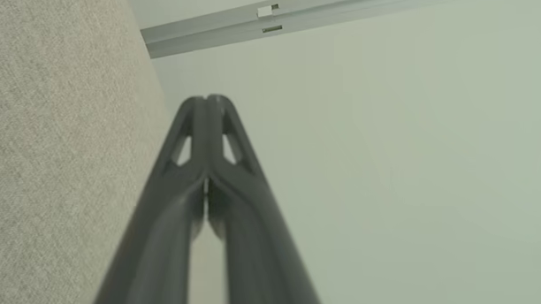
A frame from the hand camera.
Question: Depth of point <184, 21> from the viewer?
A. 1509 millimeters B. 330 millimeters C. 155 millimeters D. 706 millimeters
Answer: D

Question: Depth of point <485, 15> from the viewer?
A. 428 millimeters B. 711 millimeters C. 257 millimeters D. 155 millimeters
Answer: B

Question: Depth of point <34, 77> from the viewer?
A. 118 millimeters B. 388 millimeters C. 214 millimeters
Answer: C

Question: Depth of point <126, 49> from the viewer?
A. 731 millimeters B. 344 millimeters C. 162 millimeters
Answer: B

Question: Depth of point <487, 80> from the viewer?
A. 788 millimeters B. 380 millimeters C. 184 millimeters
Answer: A

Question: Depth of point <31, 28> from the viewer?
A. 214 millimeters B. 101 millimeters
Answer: A

